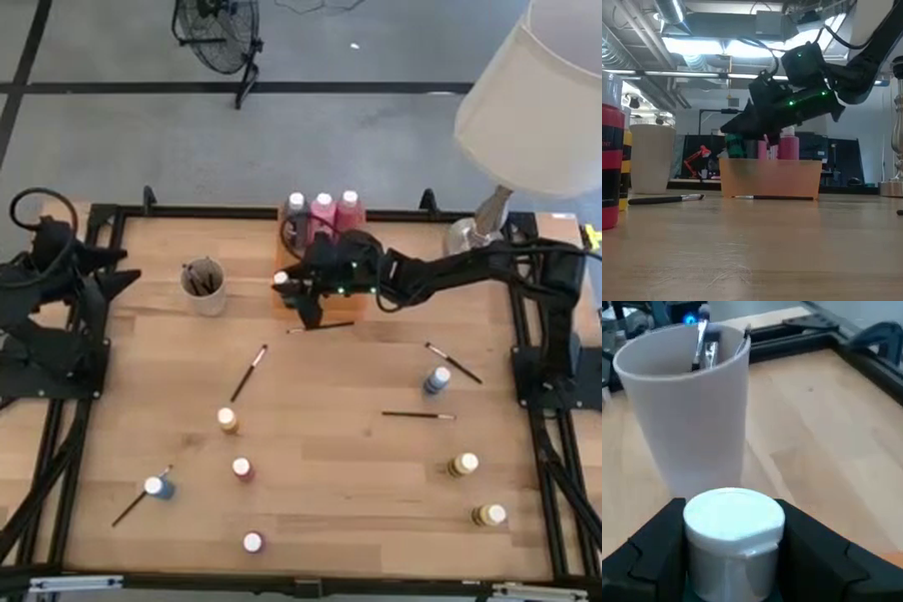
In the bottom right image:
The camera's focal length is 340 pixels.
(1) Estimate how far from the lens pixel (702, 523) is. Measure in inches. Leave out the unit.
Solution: 3.3
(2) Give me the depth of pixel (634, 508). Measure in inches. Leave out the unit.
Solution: 10.5
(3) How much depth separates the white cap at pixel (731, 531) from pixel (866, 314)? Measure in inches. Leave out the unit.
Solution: 114.3
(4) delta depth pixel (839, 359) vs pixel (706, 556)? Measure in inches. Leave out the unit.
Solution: 14.7
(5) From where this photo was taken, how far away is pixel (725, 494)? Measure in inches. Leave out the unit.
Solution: 3.8
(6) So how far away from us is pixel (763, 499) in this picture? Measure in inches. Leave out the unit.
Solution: 3.7
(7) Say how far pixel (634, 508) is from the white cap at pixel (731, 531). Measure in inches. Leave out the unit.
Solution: 8.3
